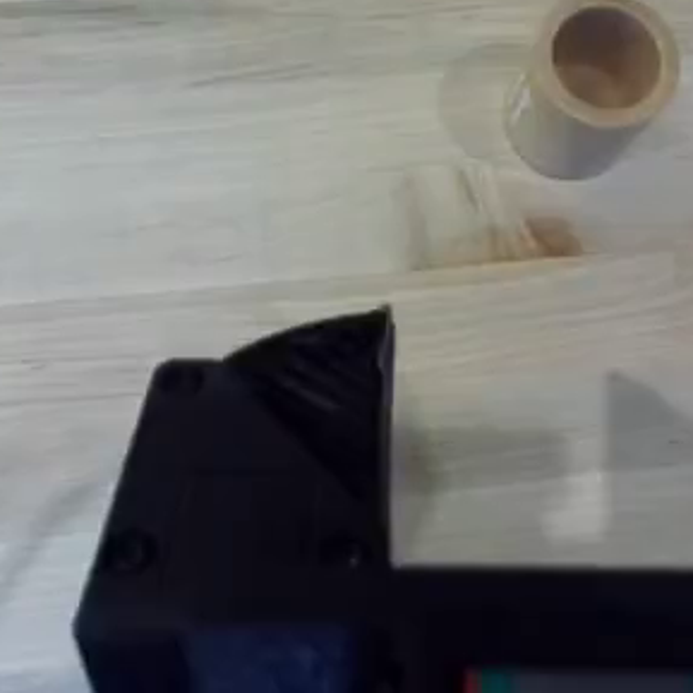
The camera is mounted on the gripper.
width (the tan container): 52 millimetres
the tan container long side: 77 millimetres
